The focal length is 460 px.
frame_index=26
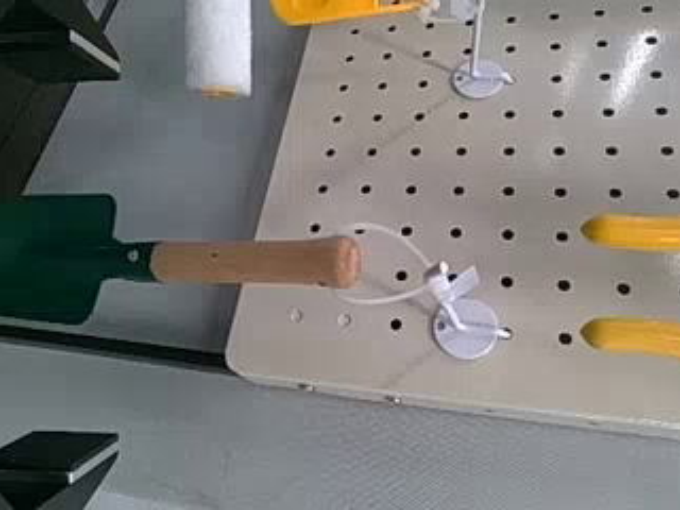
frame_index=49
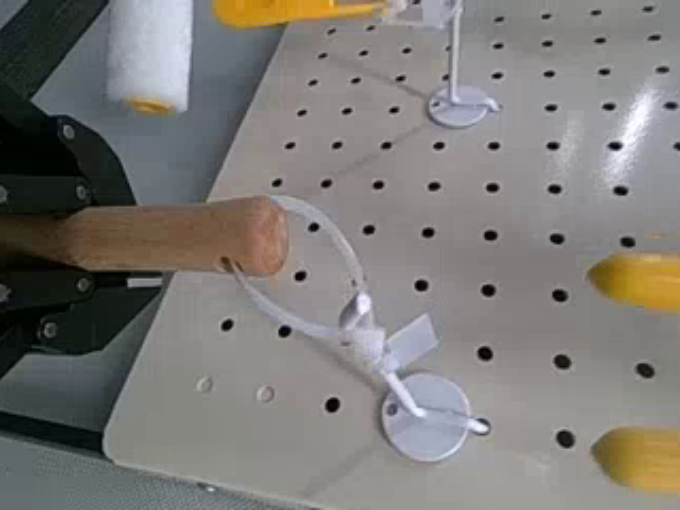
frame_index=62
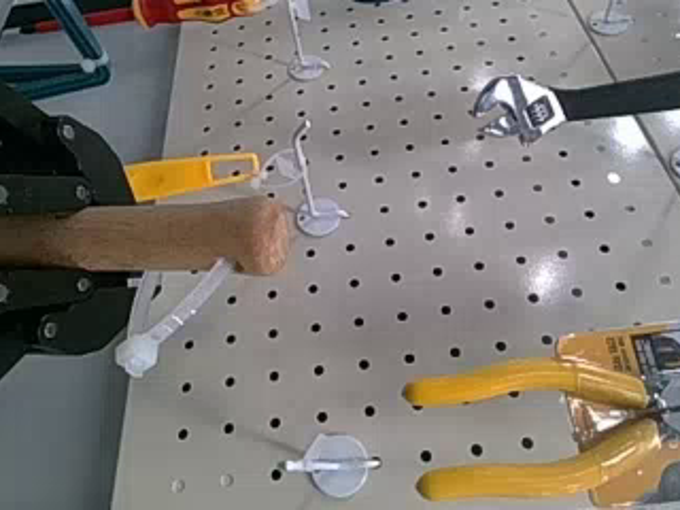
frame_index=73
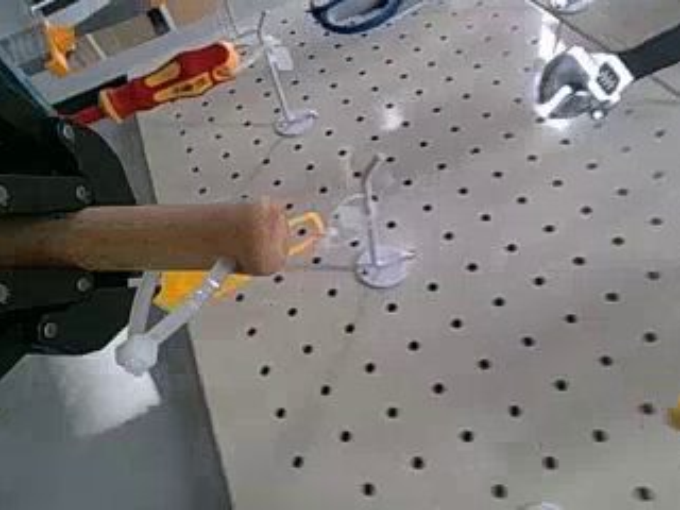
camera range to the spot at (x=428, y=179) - 13.4 inches
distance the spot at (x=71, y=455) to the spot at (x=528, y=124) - 15.9 inches
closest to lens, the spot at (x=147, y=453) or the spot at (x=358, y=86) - The spot at (x=147, y=453)
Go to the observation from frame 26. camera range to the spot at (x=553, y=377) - 8.9 inches
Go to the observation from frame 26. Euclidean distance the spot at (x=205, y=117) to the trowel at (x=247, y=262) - 10.3 inches
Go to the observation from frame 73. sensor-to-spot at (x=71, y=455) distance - 12.1 inches
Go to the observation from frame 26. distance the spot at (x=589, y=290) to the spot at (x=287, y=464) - 7.6 inches
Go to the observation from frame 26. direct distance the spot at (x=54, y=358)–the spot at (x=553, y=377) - 12.9 inches
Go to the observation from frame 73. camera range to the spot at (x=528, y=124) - 13.9 inches
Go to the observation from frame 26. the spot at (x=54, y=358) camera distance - 13.0 inches
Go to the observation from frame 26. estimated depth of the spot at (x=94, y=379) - 12.4 inches
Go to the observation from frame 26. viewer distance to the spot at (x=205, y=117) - 15.7 inches
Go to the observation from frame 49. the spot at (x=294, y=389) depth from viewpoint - 7.6 inches
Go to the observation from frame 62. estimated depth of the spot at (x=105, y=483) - 11.8 inches
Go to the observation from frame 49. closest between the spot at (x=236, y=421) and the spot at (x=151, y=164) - The spot at (x=236, y=421)
